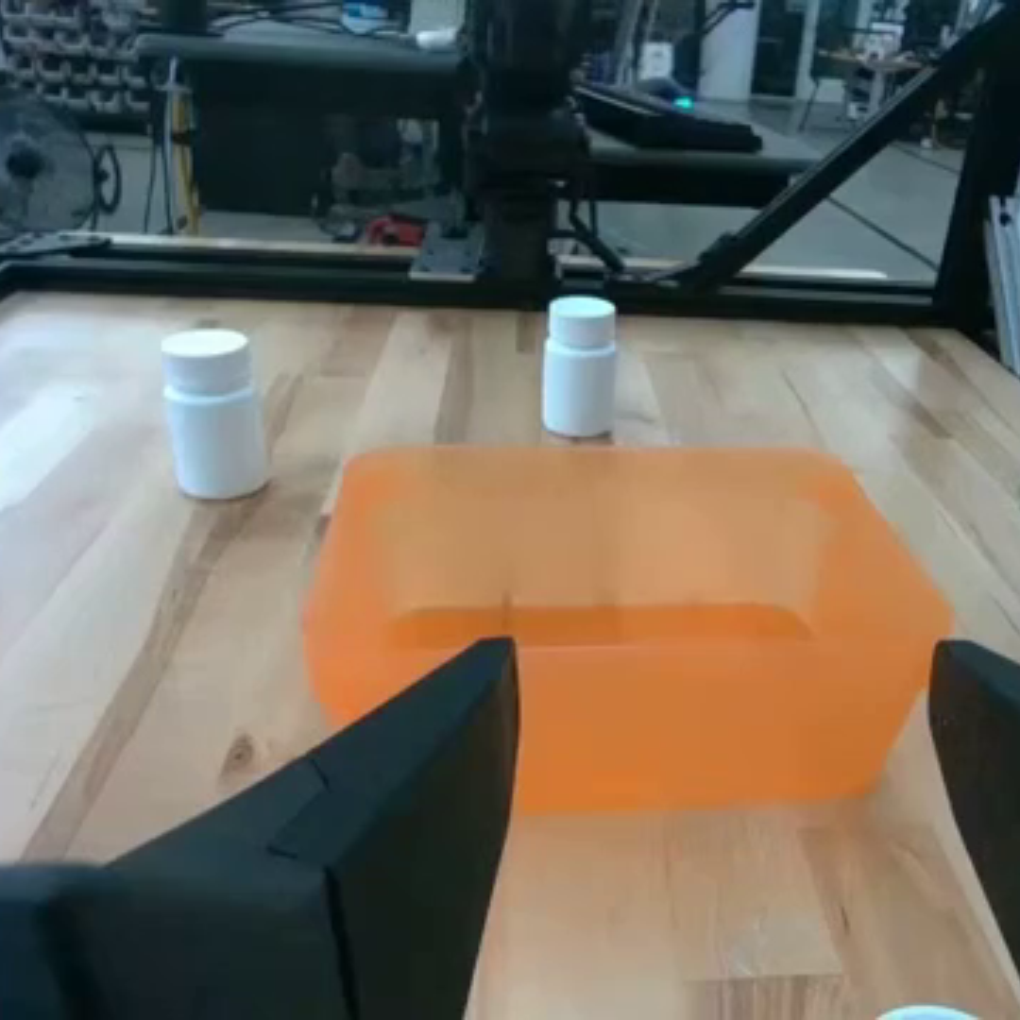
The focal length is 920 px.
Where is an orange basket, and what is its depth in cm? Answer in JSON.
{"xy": [704, 585], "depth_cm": 37.7}
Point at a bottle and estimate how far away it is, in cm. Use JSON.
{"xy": [213, 398], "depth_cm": 41.1}
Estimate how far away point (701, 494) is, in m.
0.36
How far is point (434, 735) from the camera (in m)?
0.08
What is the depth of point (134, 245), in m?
0.71
